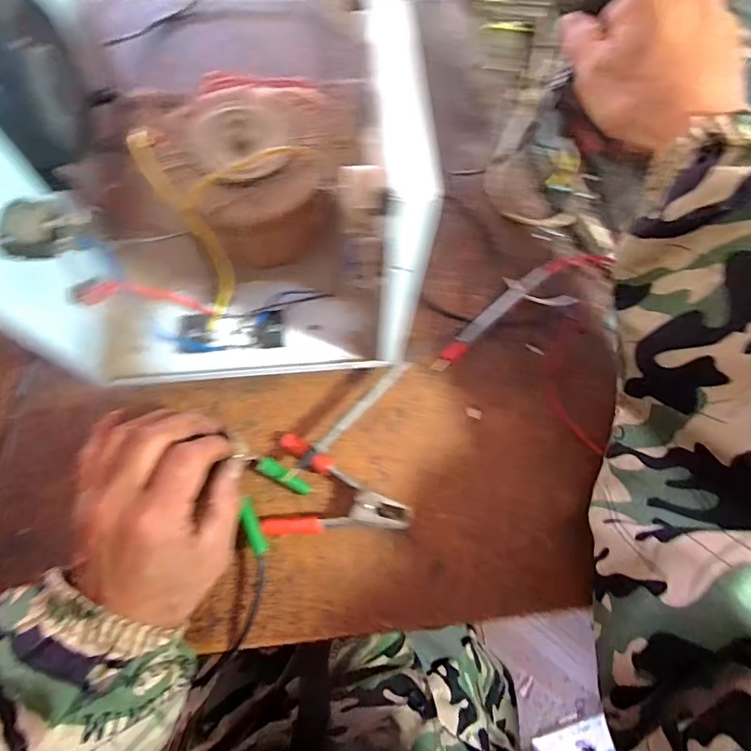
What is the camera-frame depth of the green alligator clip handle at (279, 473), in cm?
33.0
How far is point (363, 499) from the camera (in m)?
0.321
